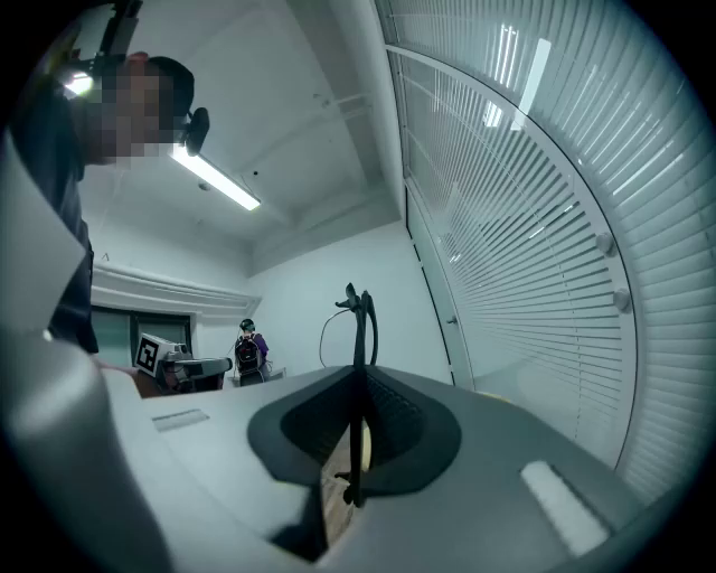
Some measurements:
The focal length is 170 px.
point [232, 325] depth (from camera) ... 250.5 cm
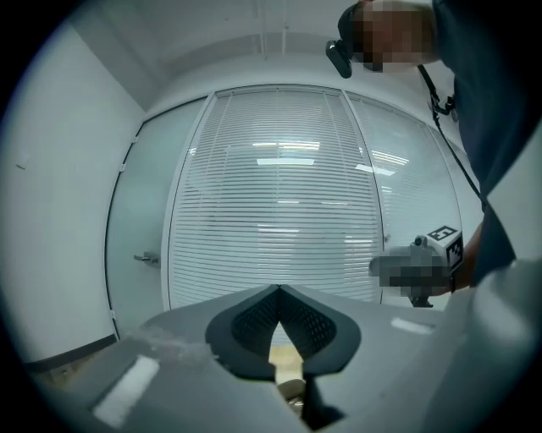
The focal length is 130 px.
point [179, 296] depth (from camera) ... 51.0 cm
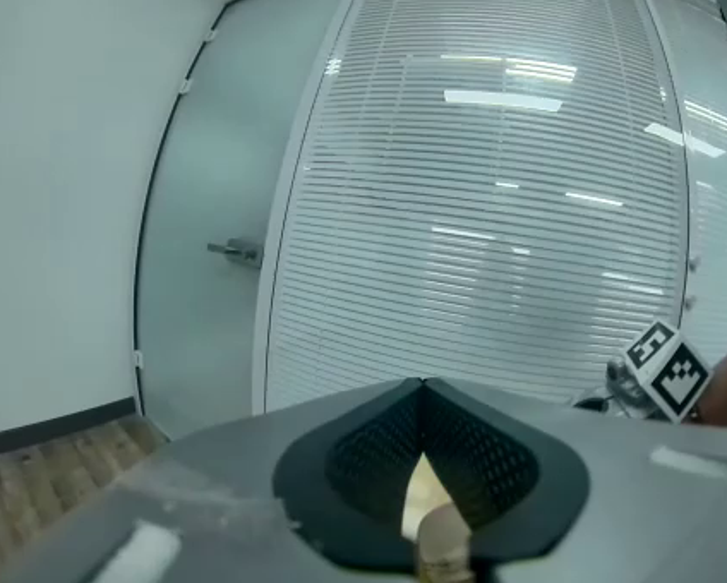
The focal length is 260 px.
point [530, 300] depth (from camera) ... 52.3 cm
